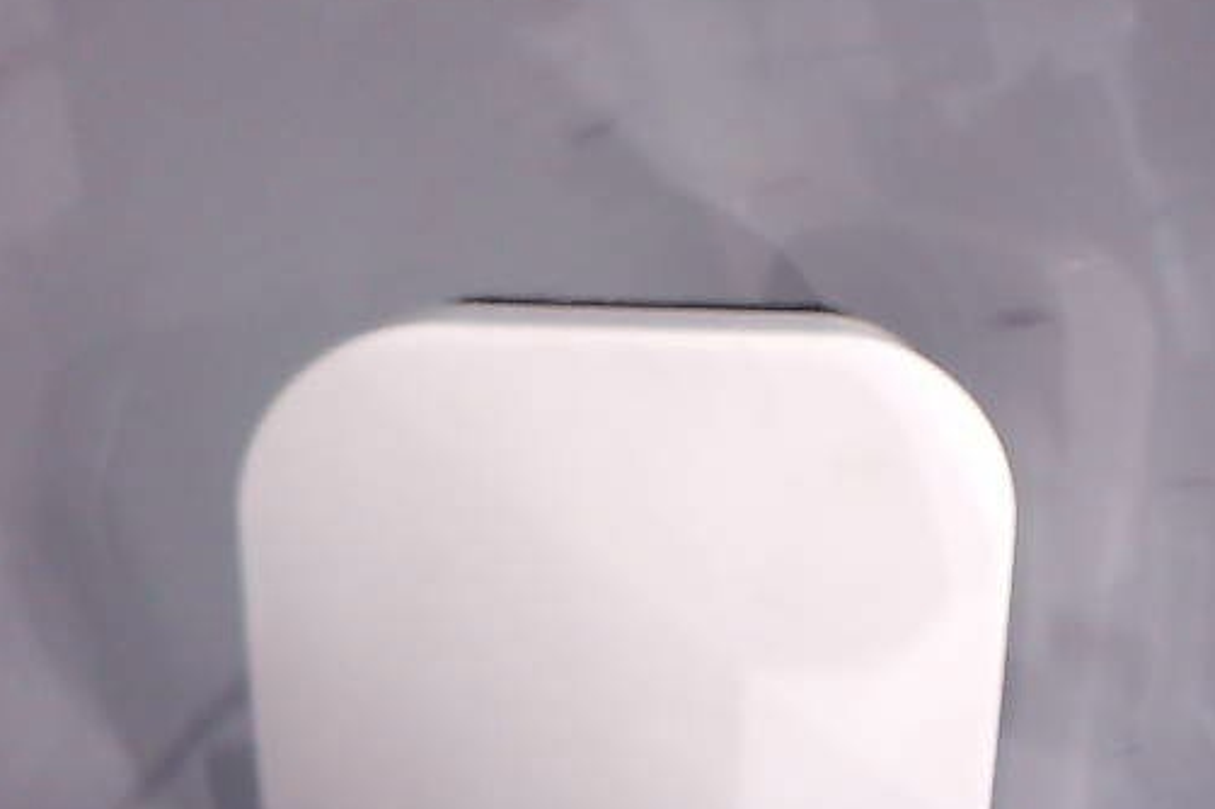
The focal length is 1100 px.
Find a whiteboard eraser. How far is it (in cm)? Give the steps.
Pixel: (632, 669)
Edges: (250, 670), (1007, 602)
Size in the image = √((1007 − 250)² + (670 − 602)²) = 760 px
Real size ≈ 6.2 cm
Distance from the camera = focal length × real size ÷ size in the image = 1100 × 6.2 ÷ 760 = 9.0 cm
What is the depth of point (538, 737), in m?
0.090
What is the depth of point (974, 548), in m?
0.091
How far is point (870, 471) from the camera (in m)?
0.089
